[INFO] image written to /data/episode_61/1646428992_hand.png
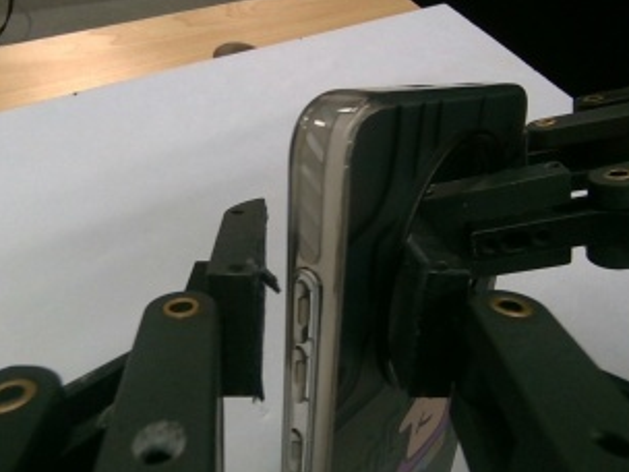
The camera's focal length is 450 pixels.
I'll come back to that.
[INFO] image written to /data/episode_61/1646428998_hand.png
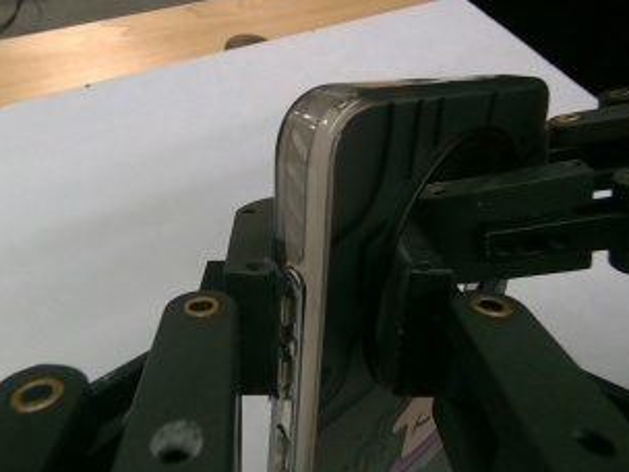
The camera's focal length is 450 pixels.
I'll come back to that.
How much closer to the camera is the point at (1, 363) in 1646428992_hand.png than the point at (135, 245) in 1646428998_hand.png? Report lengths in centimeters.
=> 4.9 centimetres.
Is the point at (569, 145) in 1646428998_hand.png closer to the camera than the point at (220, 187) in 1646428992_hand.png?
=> Yes.
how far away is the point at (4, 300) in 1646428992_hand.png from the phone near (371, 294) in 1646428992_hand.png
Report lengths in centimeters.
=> Approximately 21.0 centimetres.
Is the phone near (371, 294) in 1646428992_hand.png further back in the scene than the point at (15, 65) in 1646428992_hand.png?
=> No.
